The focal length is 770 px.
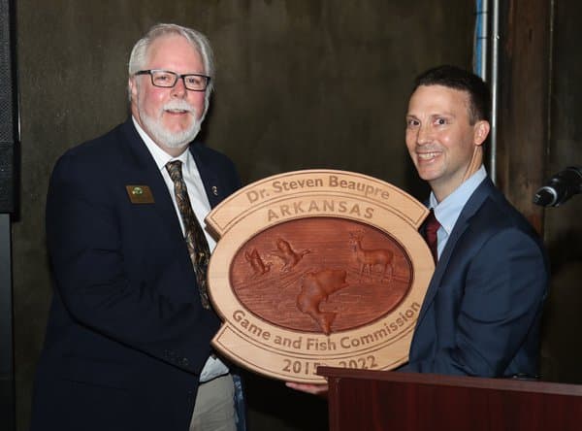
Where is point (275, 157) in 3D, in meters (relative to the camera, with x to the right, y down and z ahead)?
(-0.06, -0.23, 3.15)

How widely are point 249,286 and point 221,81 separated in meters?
1.45

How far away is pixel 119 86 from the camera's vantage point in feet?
9.42

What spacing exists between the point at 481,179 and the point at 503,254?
0.25 metres

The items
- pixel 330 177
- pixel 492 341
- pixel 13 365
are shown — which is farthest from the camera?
pixel 13 365

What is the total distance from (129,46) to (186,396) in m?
1.45

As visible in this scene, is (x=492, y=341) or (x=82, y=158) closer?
(x=492, y=341)

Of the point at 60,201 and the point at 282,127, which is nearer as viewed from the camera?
the point at 60,201

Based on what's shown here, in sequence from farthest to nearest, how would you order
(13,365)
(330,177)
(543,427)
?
(13,365) → (330,177) → (543,427)

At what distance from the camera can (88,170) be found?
1900 millimetres

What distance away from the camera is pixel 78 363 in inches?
76.9

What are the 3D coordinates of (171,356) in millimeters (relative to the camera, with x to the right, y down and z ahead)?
(-288, 339, 1860)

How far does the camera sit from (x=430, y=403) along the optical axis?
1.27 meters

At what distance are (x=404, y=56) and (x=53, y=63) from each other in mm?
1450

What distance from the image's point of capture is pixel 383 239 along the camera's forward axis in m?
1.83

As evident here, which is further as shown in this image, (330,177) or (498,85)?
(498,85)

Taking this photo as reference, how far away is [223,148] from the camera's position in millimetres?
3090

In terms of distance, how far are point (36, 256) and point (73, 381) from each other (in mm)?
1012

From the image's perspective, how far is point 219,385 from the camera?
2.20 meters

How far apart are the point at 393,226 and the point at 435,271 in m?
0.16

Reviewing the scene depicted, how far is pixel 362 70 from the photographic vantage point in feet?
10.6

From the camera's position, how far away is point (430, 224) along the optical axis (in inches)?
74.0

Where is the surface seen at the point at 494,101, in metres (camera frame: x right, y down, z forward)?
(0.87, -0.49, 3.33)
